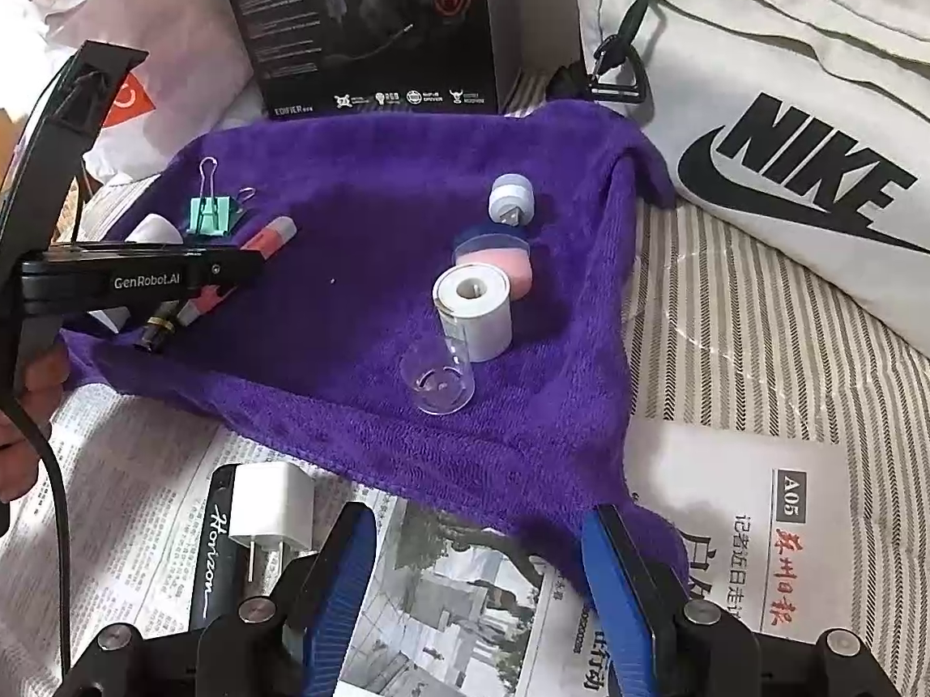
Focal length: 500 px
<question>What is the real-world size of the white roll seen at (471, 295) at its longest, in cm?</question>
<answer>I'd guess 4.1 centimeters.</answer>
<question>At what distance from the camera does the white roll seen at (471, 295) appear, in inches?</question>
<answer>7.9 inches from the camera.</answer>
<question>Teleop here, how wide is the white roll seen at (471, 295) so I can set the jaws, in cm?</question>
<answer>It's about 2.7 centimeters across.</answer>
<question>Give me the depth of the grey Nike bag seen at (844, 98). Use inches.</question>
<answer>Maybe 5.8 inches.</answer>
